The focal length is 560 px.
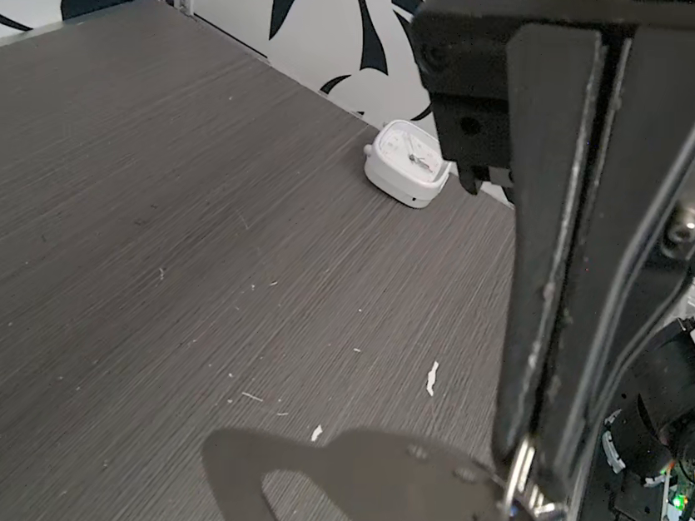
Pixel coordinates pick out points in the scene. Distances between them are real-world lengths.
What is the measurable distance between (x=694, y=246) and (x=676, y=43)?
0.149 ft

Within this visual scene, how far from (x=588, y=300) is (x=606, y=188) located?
19 mm

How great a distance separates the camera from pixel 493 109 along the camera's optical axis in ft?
0.44

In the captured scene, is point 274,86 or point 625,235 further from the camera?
point 274,86

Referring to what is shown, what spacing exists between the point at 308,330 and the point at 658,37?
45.4cm

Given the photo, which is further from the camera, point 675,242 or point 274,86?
point 274,86

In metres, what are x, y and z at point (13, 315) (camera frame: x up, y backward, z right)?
(-0.037, -0.500, -0.232)

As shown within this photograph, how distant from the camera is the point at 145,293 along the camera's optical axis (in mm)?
530

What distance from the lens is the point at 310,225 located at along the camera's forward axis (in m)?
0.61

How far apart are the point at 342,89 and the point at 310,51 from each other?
65 mm

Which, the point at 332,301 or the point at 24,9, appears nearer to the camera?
the point at 332,301

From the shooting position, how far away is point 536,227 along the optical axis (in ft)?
0.30

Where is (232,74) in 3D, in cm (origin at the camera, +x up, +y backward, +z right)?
(22.0, -76.6, -13.2)

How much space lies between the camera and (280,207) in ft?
2.04

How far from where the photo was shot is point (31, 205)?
57.1cm

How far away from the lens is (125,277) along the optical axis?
1.763 ft

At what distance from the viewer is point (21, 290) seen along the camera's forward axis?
0.51m

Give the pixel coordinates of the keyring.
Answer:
[522,467]
